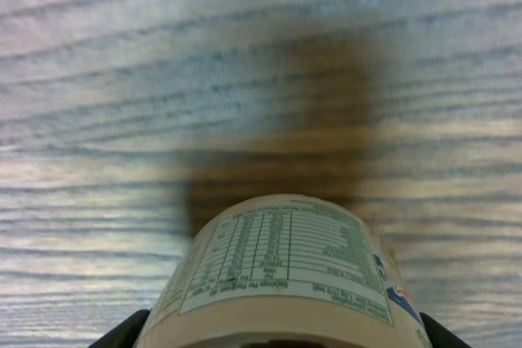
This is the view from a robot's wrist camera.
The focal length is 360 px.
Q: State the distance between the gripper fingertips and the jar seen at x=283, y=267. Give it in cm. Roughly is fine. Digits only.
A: 3
